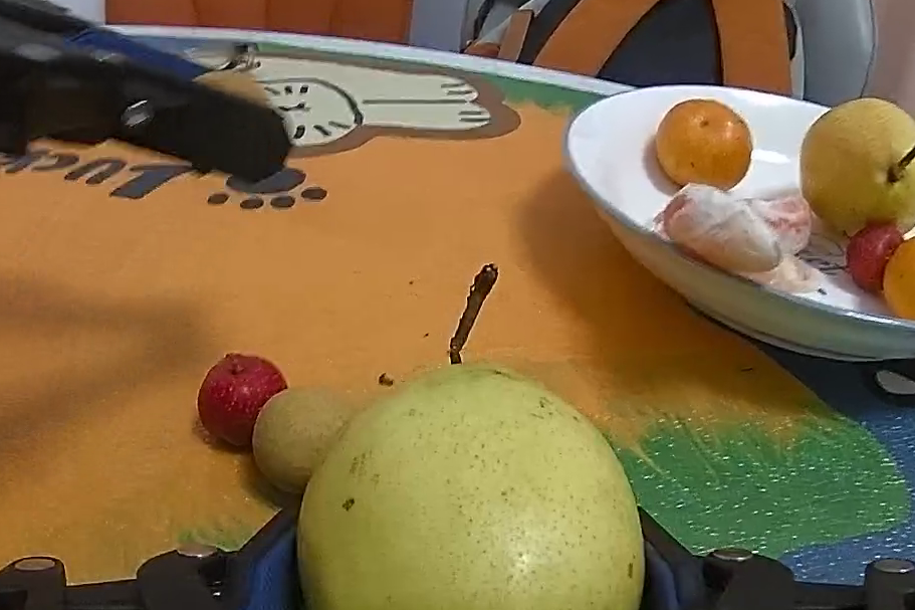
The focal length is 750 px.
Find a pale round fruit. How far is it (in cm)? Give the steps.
Pixel: (295, 428)
Edges: (264, 477), (322, 388)
Apparent span = sqrt((322 - 264)^2 + (477 - 388)^2) = 106 px
Real span: about 2.7 cm
Depth = focal length * real span / apparent span = 750 * 2.7 / 106 = 19.1 cm
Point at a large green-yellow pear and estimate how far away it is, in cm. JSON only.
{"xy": [468, 519], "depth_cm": 9.8}
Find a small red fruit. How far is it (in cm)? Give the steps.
Pixel: (239, 383)
Edges: (212, 435), (260, 357)
Apparent span = sqrt((260 - 212)^2 + (435 - 357)^2) = 92 px
Real span: about 2.5 cm
Depth = focal length * real span / apparent span = 750 * 2.5 / 92 = 20.4 cm
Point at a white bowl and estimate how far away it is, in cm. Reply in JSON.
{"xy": [837, 320], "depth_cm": 19.2}
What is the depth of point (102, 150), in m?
0.364
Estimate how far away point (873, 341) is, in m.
0.199
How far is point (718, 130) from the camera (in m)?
0.299
